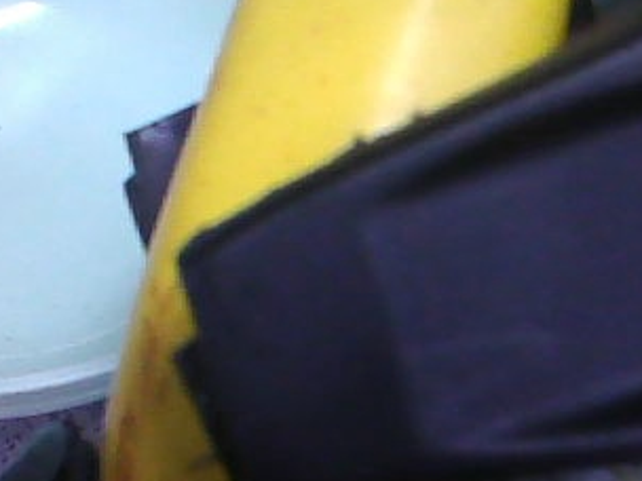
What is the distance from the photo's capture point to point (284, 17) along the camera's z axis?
0.335ft

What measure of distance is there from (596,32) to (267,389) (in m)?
0.034

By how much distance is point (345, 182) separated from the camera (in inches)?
2.84

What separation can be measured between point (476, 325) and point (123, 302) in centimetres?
23.0

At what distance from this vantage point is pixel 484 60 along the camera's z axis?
9.9cm

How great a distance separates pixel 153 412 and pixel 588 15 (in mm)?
68

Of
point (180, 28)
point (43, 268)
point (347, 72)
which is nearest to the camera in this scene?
point (347, 72)

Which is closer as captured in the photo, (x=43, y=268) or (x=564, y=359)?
(x=564, y=359)

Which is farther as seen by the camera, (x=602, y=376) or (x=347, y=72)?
(x=347, y=72)

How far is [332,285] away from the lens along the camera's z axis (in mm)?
74

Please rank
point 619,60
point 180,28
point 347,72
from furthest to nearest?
1. point 180,28
2. point 347,72
3. point 619,60

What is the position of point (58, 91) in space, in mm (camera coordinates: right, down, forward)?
(-83, -47, 327)

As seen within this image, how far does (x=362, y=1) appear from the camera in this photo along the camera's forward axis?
0.099m

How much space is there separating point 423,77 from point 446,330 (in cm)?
3.3

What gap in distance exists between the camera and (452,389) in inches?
2.85

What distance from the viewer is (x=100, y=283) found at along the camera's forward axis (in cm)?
29.5

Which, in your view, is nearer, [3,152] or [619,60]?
[619,60]

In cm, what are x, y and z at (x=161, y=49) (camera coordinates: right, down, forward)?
(-5.1, -6.1, 33.1)

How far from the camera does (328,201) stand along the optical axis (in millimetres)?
73

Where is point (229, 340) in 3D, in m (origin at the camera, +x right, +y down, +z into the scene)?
(-0.007, 0.008, 0.077)

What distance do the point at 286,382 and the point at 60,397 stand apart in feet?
0.478

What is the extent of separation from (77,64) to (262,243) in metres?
0.272

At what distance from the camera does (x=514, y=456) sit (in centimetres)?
7.4
